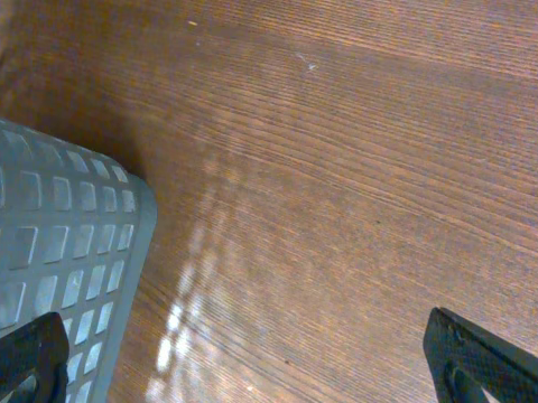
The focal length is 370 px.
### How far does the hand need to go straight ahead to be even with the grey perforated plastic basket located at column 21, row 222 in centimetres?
about 10.2 centimeters

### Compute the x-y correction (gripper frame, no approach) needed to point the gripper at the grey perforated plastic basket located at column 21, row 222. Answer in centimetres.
left 12.4 centimeters / down 2.5 centimeters

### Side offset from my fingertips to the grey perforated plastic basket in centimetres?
left 12.4 centimeters

